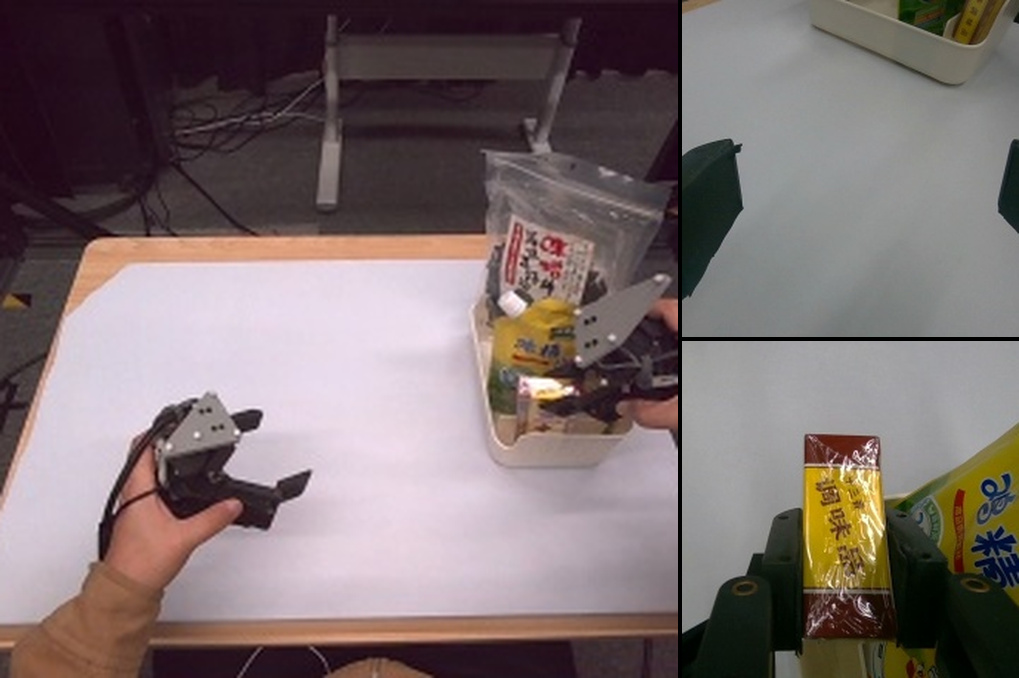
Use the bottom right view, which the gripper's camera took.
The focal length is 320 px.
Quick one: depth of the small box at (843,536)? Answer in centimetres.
9 centimetres

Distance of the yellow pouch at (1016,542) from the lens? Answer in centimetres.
12 centimetres

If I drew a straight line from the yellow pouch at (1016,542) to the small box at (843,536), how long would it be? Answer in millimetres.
63 millimetres

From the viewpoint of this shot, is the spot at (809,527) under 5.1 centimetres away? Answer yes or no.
No

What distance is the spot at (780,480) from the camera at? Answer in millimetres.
255 millimetres

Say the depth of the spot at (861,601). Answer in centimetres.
9 centimetres

